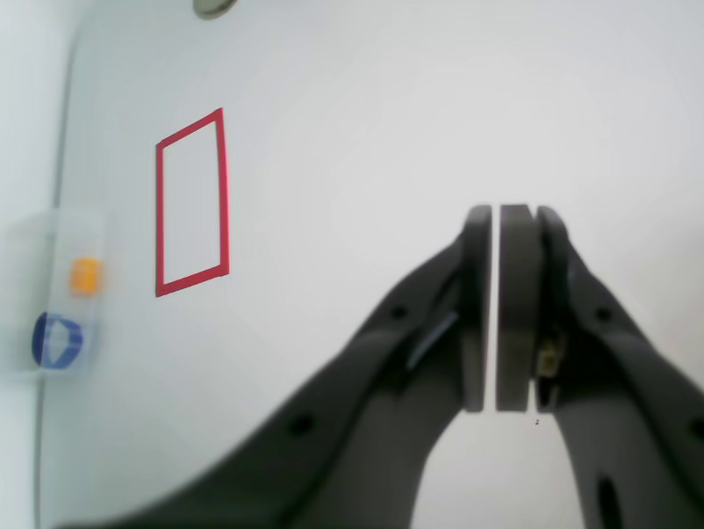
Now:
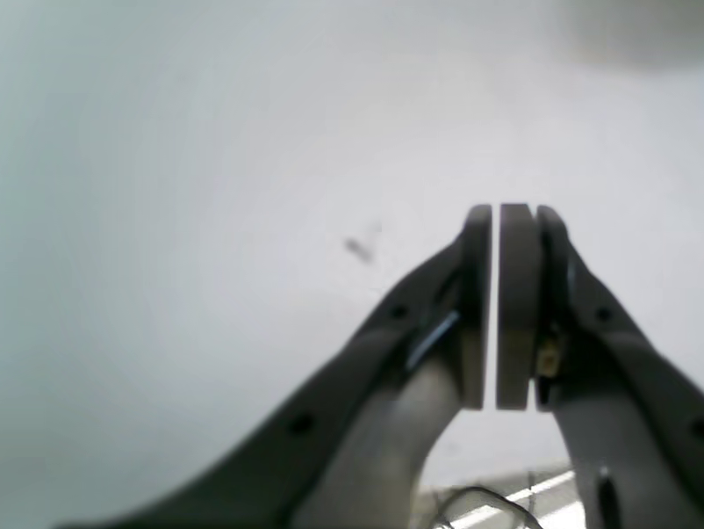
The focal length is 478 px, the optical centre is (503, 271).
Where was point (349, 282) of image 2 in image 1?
out of view
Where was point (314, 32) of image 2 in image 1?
hidden
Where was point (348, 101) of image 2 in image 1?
hidden
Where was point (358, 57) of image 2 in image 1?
hidden
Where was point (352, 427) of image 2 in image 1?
on the gripper
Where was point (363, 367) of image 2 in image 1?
on the gripper
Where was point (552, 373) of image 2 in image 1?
on the gripper
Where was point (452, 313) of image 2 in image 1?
on the gripper
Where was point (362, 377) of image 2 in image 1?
on the gripper
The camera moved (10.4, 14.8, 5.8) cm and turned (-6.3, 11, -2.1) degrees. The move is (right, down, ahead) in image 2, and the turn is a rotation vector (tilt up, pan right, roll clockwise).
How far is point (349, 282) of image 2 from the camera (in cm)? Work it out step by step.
Same point in image 1: out of view, so can't triangulate
Depth ≈ 19.2 cm
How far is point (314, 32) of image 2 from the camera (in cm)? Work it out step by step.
Same point in image 1: hidden, so can't triangulate
Depth ≈ 21.0 cm
